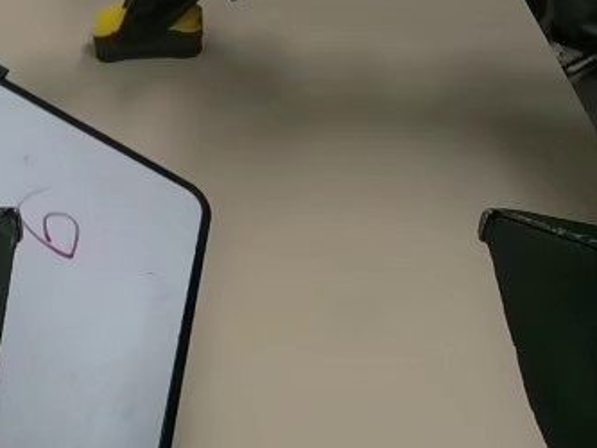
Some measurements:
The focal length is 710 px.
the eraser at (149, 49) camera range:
428mm
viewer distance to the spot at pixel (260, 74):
424mm
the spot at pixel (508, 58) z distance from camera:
429mm
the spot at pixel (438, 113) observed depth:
394mm
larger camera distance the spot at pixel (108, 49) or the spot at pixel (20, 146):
the spot at pixel (108, 49)
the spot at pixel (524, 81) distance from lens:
414mm
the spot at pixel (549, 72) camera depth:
420mm
